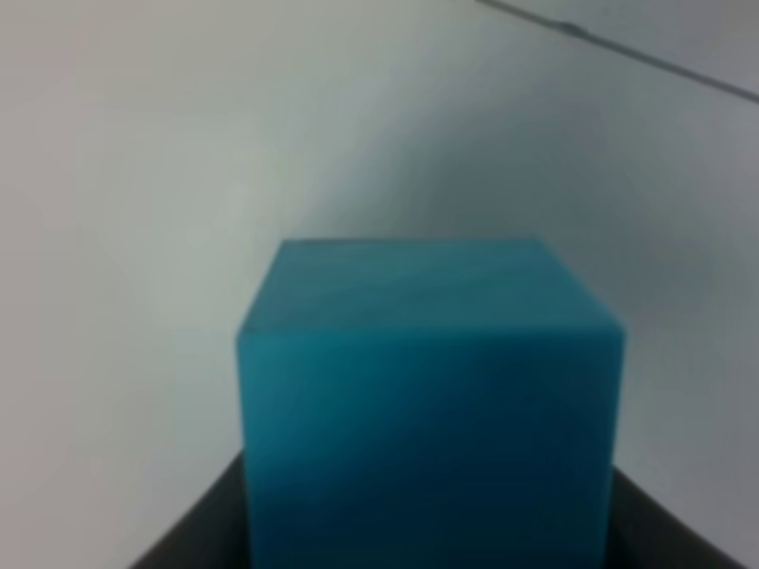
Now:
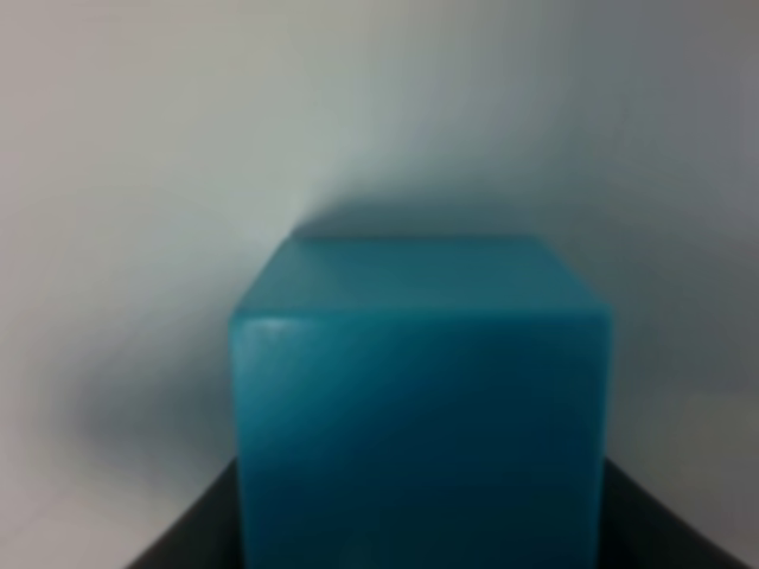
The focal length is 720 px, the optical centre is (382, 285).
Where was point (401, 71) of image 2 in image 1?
[392, 93]
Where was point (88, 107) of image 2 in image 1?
[229, 74]
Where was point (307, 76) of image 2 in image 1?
[346, 85]
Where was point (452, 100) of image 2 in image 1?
[414, 113]
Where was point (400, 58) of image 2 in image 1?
[393, 87]
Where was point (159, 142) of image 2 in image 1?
[261, 100]
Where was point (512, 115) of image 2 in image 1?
[442, 127]
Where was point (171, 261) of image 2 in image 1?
[251, 164]
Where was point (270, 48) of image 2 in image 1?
[330, 67]
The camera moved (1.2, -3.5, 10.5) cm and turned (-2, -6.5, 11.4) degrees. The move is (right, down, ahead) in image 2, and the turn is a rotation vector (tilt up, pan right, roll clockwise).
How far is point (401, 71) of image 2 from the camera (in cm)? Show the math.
In image 1: (392, 93)
Lens distortion: small
With the camera's turn undone = (392, 93) rotated by (2, 6.5, -11.4) degrees = (433, 59)
Shift in x = 433 - 401 = 32 px
Pixels from centre = 433 - 382 = 51 px
Depth = (focal length * move right - pixels from centre * move ahead) / shift = (720 * 1.2 - 51 * 10.5) / 32 = (864 - 535.5) / 32 = 328.5 / 32 = 10.3 cm
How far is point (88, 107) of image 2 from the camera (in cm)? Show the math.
In image 1: (229, 74)
Lens distortion: small
With the camera's turn undone = (229, 74) rotated by (2, 6.5, -11.4) degrees = (271, 77)
Shift in x = 271 - 88 = 183 px
Pixels from centre = 271 - 382 = -111 px
Depth = (focal length * move right - pixels from centre * move ahead) / shift = (720 * 1.2 - (-111) * 10.5) / 183 = (864 - (-1165.5)) / 183 = 2029.5 / 183 = 11.1 cm
